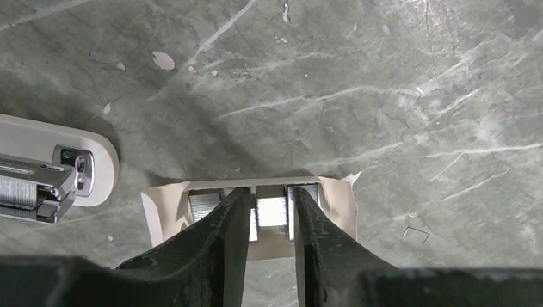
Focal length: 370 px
is point (194, 113) further away than 8 centimeters from cam
[A] Yes [B] No
A
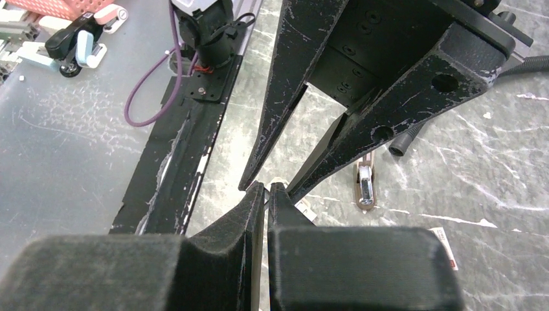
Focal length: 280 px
is point (176, 88) further away than 19 centimeters from cam
[A] Yes [B] No
A
